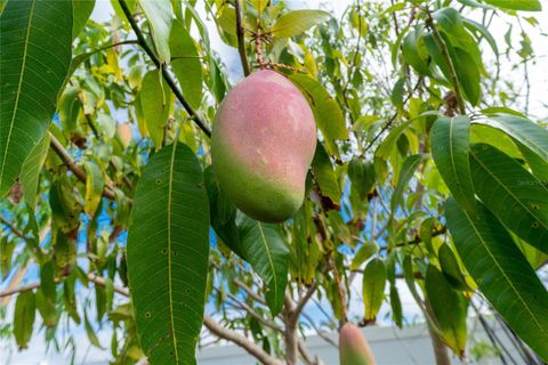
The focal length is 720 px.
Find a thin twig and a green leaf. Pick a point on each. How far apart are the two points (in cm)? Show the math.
Thin twig: at (446, 62), depth ≈ 84.7 cm
Green leaf: at (266, 258), depth ≈ 68.7 cm
Offset in the image plane ≈ 30.1 cm
Depth offset = 84.7 - 68.7 = 16.0 cm
Total distance = √(offset in the image plane² + depth offset²) = √(30.1² + 16.0²) = 34.1 cm
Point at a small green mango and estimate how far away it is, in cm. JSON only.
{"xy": [264, 146], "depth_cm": 55.4}
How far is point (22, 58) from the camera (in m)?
0.523
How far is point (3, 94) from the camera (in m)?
0.517
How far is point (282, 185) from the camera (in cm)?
54.9
